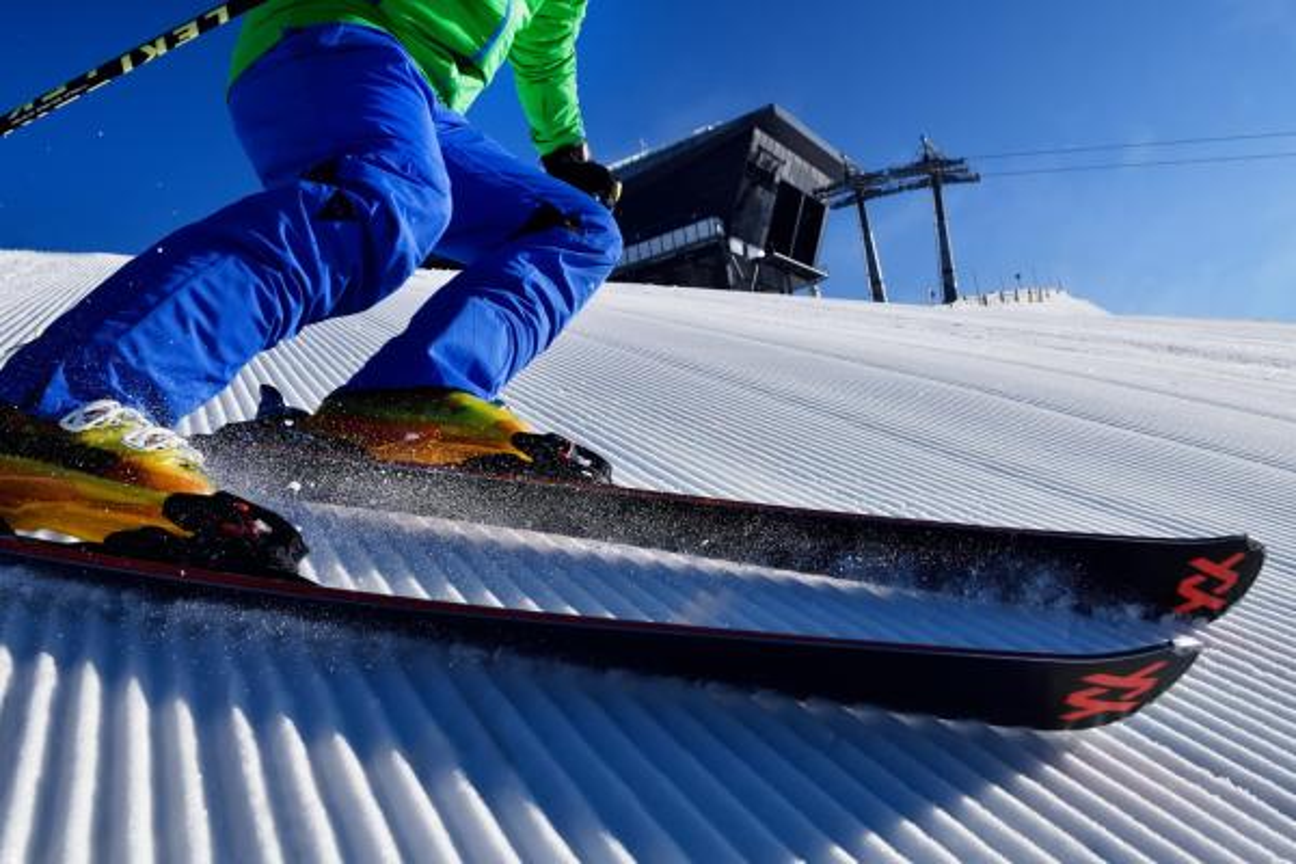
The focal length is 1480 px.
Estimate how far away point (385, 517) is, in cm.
143.4
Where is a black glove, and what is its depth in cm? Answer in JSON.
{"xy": [584, 173], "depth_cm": 211.7}
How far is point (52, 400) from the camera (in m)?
1.238
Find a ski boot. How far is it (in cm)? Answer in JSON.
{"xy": [450, 433], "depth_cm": 153.5}
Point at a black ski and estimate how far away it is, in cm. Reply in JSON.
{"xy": [763, 534], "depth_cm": 144.2}
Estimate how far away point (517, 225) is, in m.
1.786
